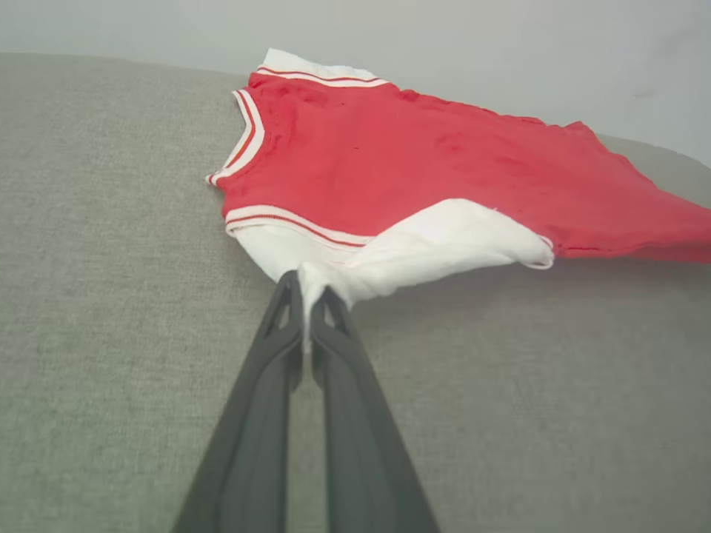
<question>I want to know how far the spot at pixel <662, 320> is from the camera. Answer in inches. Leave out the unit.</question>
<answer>10.7</answer>
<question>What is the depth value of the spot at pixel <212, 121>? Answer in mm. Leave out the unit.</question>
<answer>297</answer>
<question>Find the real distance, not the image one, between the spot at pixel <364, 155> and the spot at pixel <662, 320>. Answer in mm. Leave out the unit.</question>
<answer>248</answer>
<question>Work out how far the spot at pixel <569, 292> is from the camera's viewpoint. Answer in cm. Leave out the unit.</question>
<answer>26.1</answer>
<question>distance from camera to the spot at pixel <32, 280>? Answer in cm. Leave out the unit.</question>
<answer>16.8</answer>
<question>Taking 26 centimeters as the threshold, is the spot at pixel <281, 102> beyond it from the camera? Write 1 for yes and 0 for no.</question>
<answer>1</answer>
